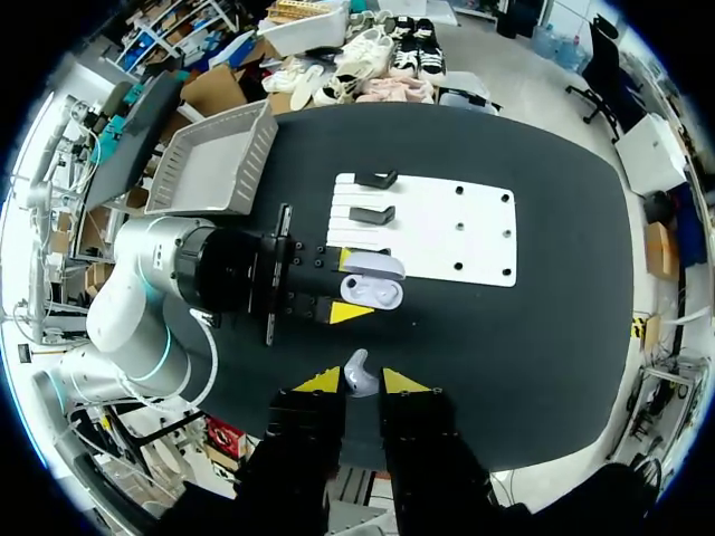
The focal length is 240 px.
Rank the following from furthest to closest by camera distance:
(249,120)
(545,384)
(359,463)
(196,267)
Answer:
(249,120), (359,463), (545,384), (196,267)

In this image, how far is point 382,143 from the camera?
36.8 centimetres

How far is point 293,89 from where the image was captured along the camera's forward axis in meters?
0.672

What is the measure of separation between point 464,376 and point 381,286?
0.246 meters

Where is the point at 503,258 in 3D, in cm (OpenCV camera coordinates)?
(21.6, -3.4, 31.6)

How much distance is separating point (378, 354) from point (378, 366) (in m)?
0.020

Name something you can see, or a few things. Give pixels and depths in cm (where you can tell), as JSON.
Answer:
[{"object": "pale earbud", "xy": [358, 370]}, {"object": "case", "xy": [374, 286], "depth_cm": 18.7}]

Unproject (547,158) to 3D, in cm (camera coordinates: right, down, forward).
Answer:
(36.8, -24.3, 31.1)

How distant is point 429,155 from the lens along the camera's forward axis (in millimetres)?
352

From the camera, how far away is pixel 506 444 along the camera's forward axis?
295 mm

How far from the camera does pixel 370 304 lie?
18.7 centimetres

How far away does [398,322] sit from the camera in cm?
34.5

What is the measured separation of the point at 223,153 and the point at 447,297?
1.886 feet

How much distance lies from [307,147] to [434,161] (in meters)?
0.236

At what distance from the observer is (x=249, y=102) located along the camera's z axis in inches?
41.22

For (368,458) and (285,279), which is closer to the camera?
(285,279)

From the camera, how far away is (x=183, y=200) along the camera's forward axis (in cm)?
45.3

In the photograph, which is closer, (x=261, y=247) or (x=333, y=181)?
(x=261, y=247)
